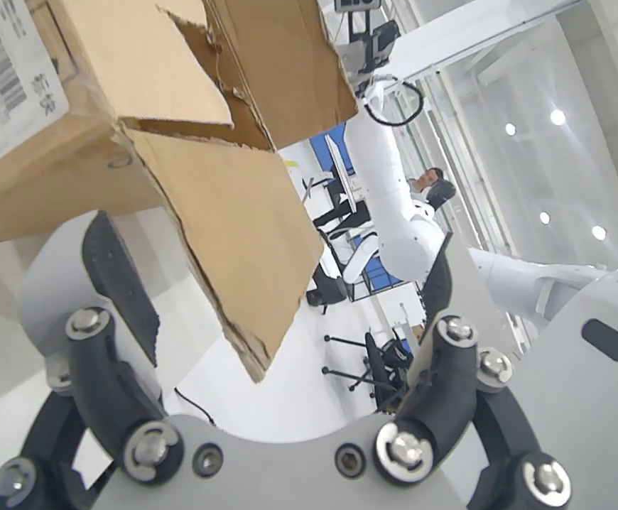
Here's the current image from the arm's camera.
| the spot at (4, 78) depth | 12.3 centimeters |
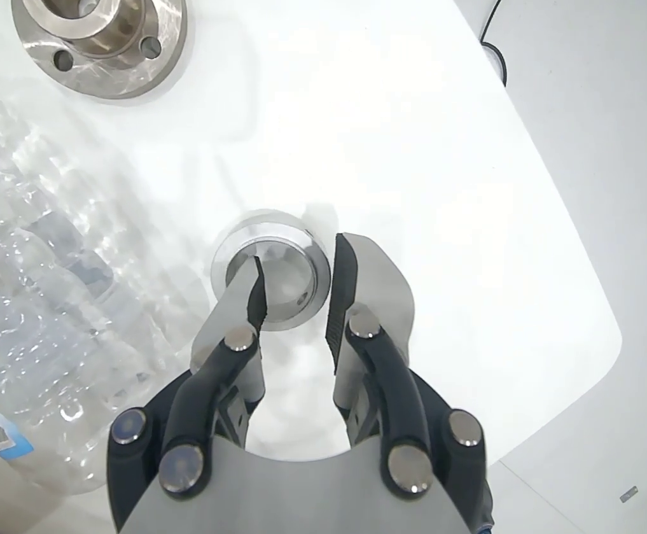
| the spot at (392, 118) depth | 13.0 centimeters |
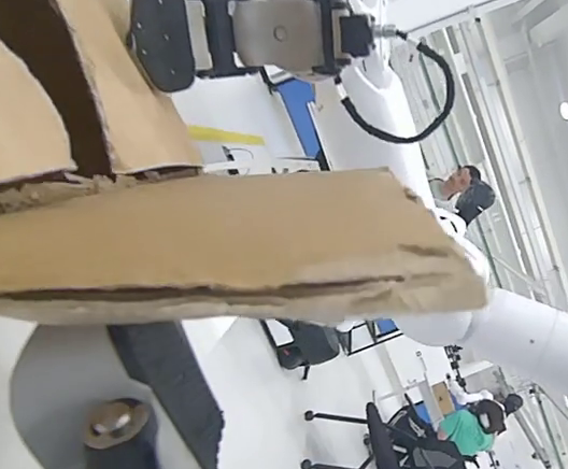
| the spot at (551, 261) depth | 697.7 centimeters |
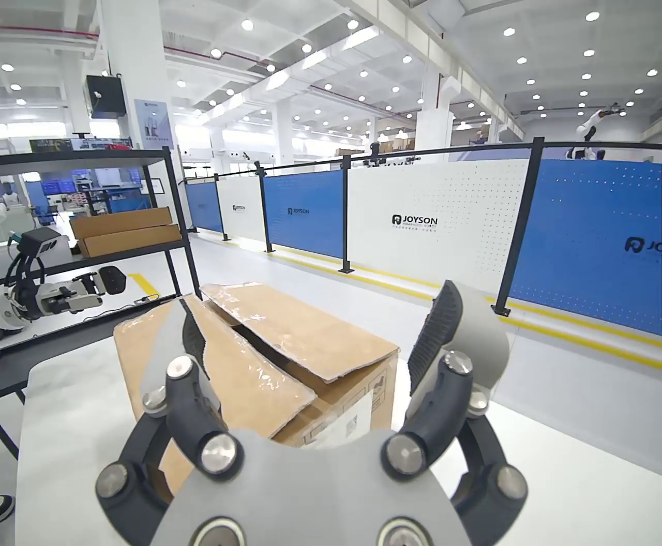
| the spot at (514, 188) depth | 162.4 centimeters |
